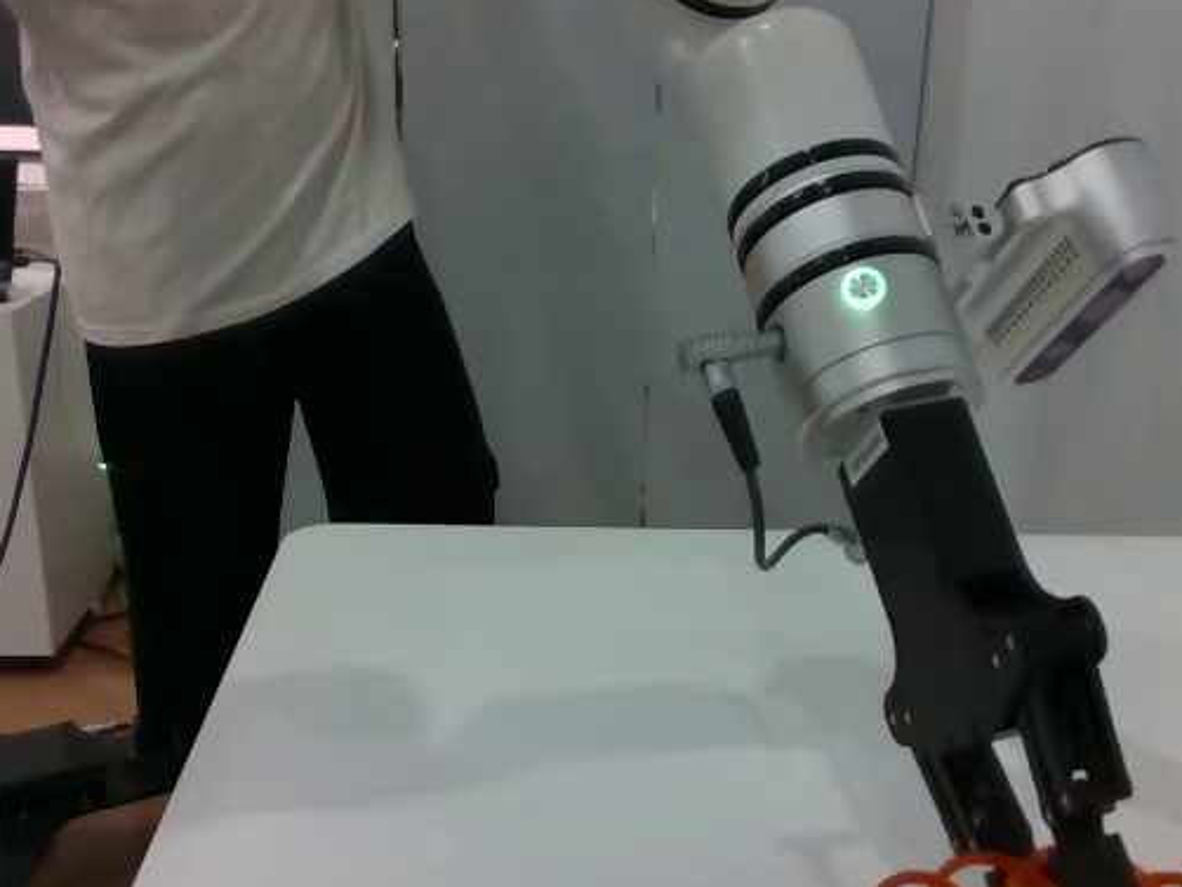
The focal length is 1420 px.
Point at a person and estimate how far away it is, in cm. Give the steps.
Location: (246, 344)
Edges: (90, 385), (449, 318)
Size in the image = √((449 − 90)² + (385 − 318)²) = 365 px
Actual size ≈ 32.4 cm
Distance from the camera = focal length × actual size ÷ size in the image = 1420 × 32.4 ÷ 365 = 126.0 cm
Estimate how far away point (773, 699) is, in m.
0.61
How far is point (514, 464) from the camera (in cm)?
201.8
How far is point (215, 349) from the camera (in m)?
1.22
